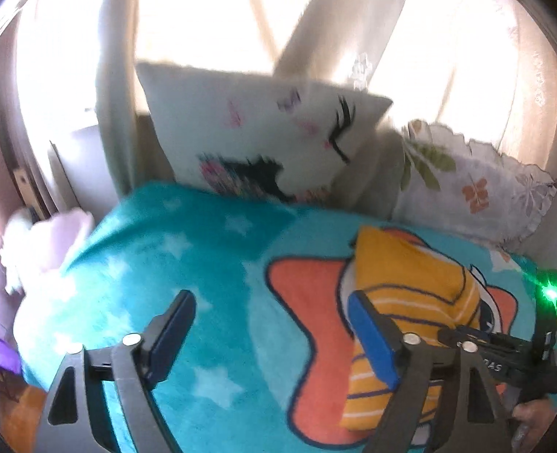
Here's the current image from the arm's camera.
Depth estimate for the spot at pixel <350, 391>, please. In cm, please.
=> It's about 17.5 cm away.
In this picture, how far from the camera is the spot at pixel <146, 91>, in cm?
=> Around 26.5 cm.
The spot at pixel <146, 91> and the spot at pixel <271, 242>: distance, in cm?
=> Around 33.3 cm, point to point.
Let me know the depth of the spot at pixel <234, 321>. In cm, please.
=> Maybe 26.4 cm.
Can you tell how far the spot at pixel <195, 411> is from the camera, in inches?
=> It's about 6.7 in away.
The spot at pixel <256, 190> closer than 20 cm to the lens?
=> No
